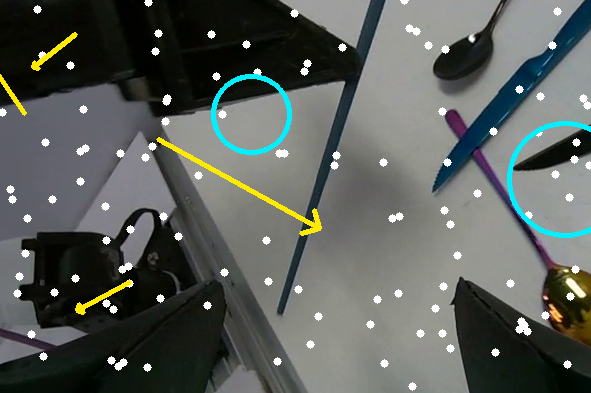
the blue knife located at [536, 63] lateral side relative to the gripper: right
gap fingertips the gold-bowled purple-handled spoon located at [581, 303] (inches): 6.9
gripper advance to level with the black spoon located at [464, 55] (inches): 9.6
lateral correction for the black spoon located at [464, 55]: right
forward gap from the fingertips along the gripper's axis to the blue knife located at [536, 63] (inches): 8.5
